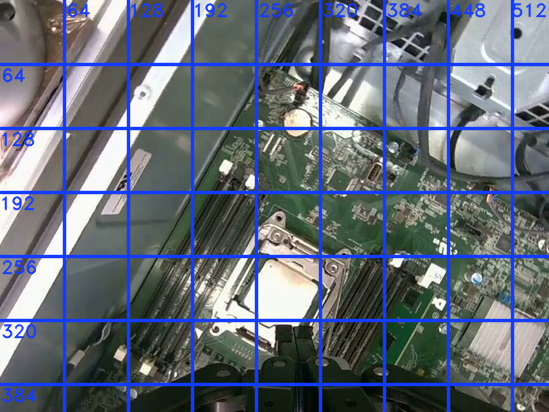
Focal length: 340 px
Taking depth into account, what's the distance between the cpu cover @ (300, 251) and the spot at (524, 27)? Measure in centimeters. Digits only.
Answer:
17.9
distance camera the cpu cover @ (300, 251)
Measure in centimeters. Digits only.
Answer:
24.5
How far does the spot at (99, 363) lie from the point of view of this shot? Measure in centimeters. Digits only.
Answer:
24.7
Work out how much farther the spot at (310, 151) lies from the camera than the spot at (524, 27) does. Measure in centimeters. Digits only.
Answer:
8.0
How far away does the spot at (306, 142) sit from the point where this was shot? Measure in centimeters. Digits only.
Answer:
25.2
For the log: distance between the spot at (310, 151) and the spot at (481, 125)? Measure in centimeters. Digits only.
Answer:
14.2
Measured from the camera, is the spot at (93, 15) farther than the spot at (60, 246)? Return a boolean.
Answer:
True
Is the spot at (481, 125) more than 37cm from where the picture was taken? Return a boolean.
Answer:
False
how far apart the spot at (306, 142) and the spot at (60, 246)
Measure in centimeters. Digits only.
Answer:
18.5
